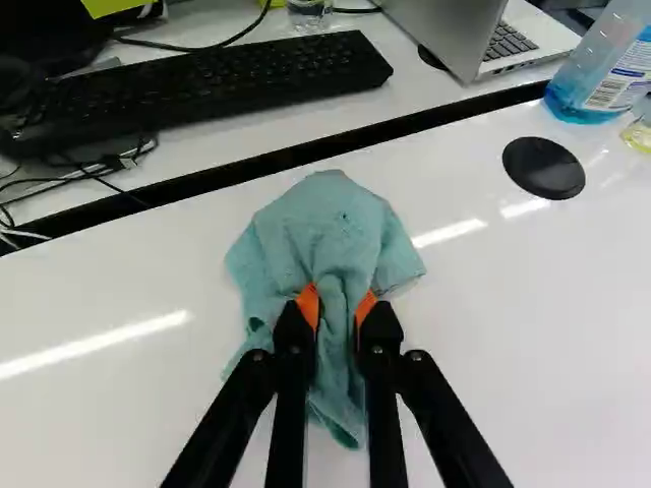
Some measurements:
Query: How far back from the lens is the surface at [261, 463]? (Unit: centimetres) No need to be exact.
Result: Estimated at 16 centimetres.
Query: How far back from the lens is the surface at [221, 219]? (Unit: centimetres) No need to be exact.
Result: Estimated at 24 centimetres.
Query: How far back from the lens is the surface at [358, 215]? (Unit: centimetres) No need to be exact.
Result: Estimated at 16 centimetres.
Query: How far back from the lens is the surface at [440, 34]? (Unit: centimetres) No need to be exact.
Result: Estimated at 30 centimetres.
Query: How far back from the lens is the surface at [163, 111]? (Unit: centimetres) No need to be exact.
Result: Estimated at 26 centimetres.
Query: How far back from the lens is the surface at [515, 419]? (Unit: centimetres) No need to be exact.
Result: Estimated at 17 centimetres.
